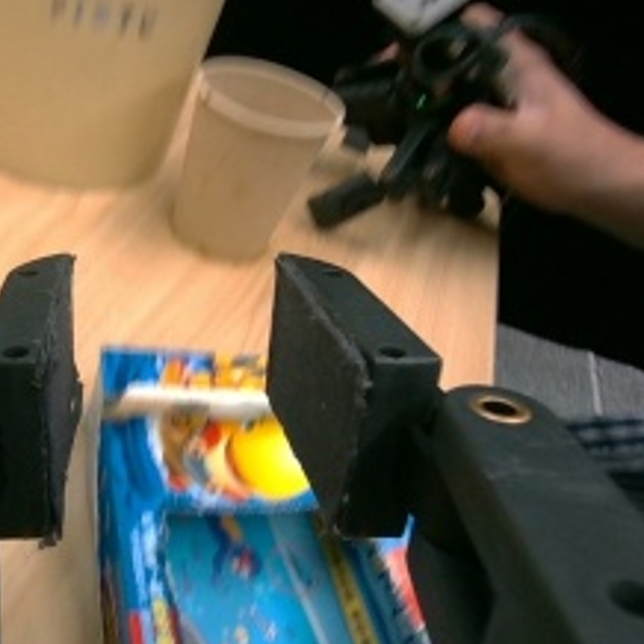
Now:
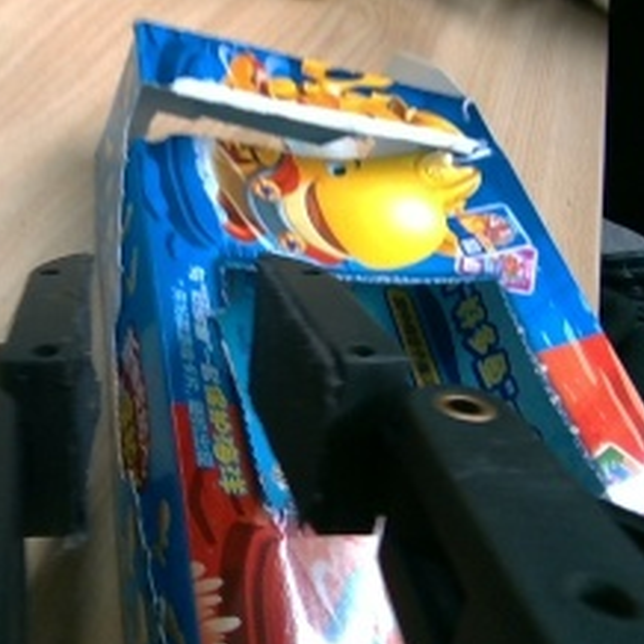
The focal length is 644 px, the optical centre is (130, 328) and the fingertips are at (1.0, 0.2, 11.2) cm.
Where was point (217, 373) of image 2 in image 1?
[160, 589]
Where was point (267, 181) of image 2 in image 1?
[196, 444]
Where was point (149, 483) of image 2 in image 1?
out of view
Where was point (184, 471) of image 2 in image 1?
out of view
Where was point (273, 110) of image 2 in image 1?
[193, 396]
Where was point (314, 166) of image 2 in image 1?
[231, 424]
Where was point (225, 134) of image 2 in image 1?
[168, 410]
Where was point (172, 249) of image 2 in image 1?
[130, 502]
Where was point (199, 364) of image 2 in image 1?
[148, 584]
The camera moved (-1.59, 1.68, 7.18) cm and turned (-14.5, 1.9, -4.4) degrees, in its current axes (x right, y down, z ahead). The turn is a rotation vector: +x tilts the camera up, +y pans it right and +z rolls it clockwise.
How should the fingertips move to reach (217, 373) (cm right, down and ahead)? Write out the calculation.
Same point in image 1: (160, 589)
Lens distortion: small
Corrected for the turn = (160, 589) rotated by (14.5, -1.9, 4.4) degrees = (125, 414)
Parallax in x = 125 - 217 = -92 px
Pixels from centre = 125 - 130 = -5 px
Depth = (focal length · move right - pixels from centre · move ahead) / parallax = (644 · (-1.59) - (-5) · 7.18) / (-92) = (-1023.96 - (-35.9)) / (-92) = -988.06 / (-92) = 10.7 cm
Right of the camera = (x - centre x) · depth / focal length = (217 - 130) · 10.7 / 644 = 1.4 cm
Down from the camera = (y - centre y) · depth / focal length = (373 - 328) · 10.7 / 644 = 0.7 cm
From the fingertips = (right, down, depth) - fingertips = (1.4, 0.7, 10.7) - (1.0, 0.2, 11.2) = (0.4, 0.5, -0.5) cm
Between the fingers? yes
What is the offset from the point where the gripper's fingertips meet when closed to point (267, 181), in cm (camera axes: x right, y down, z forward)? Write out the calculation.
Same point in image 1: (196, 444)
Lens distortion: small
Corrected for the turn = (196, 444) rotated by (14.5, -1.9, 4.4) degrees = (171, 284)
Parallax in y = 284 - 181 = 103 px
Pixels from centre = 284 - 328 = -44 px
Depth = (focal length · move down - pixels from centre · move ahead) / parallax = (644 · 1.68 - (-44) · 7.18) / 103 = (1081.92 - (-315.92)) / 103 = 1397.84 / 103 = 13.6 cm
Right of the camera = (x - centre x) · depth / focal length = (267 - 130) · 13.6 / 644 = 2.9 cm
Down from the camera = (y - centre y) · depth / focal length = (181 - 328) · 13.6 / 644 = -3.1 cm
From the fingertips = (right, down, depth) - fingertips = (2.9, -3.1, 13.6) - (1.0, 0.2, 11.2) = (1.9, -3.3, 2.4) cm
Between the fingers? no
